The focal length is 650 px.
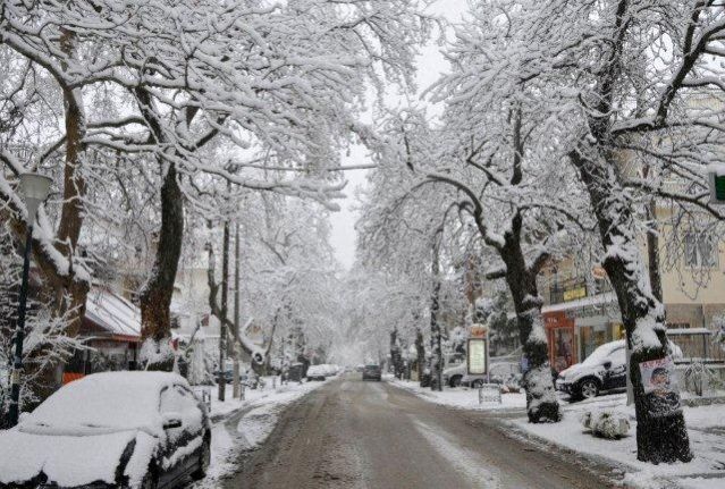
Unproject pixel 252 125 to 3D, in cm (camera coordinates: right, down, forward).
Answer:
(-176, -191, 1041)

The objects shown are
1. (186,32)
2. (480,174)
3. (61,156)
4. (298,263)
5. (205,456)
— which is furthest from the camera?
(298,263)

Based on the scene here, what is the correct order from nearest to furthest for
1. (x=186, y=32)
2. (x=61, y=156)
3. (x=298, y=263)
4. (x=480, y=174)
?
(x=186, y=32), (x=61, y=156), (x=480, y=174), (x=298, y=263)

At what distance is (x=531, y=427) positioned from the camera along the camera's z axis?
52.7 ft

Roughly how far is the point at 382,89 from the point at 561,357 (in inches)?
1031

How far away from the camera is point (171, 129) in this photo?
1062 cm

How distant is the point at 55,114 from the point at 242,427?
29.3 feet

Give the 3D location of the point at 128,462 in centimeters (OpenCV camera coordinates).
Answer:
(-252, 235, 701)

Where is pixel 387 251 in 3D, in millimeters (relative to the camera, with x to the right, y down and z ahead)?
(755, 206, 19656)

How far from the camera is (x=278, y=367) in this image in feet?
178

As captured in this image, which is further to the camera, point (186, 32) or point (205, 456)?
point (205, 456)

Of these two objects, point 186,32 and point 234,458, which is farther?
point 234,458

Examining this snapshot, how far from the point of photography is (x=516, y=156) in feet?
56.2

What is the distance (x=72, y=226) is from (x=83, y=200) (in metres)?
1.27

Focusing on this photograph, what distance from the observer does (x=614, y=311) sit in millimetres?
17828

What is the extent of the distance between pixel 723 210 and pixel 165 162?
10775 millimetres

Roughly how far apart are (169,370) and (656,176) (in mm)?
10403

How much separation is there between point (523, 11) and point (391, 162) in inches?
190

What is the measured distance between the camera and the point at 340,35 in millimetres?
12078

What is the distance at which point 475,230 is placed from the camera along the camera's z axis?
21250 millimetres

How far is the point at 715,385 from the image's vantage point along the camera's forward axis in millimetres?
18484

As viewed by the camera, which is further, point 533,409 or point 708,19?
point 533,409

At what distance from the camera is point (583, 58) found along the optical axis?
12.0 meters
